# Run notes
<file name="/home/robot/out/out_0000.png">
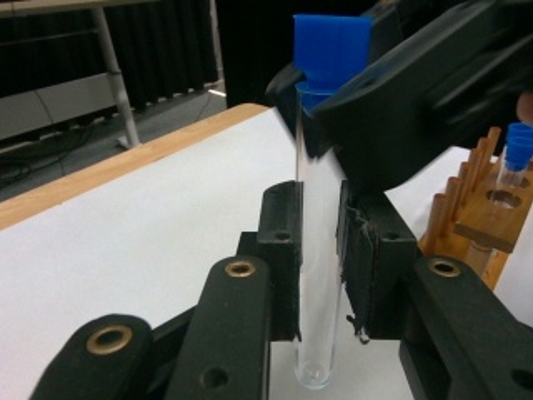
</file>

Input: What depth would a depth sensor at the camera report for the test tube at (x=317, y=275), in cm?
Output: Depth: 8.9 cm.
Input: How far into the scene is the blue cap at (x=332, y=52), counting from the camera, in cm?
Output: Approximately 6.4 cm.
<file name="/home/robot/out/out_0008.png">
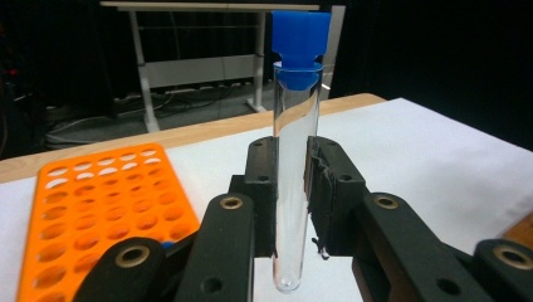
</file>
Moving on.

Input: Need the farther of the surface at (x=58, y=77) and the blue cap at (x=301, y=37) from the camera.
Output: The more distant is the surface at (x=58, y=77).
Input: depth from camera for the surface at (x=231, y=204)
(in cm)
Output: The surface at (x=231, y=204) sits about 7.3 cm away.
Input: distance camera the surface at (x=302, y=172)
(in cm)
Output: 8.3 cm from the camera.
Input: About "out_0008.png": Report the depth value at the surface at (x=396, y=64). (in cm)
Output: I'd say 126.6 cm.
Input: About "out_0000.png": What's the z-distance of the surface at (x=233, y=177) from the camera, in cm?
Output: Maybe 44.4 cm.
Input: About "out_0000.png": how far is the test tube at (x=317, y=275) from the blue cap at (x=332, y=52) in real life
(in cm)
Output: Around 5.2 cm.
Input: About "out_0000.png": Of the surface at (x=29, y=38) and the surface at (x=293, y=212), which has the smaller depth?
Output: The surface at (x=293, y=212) is nearer.
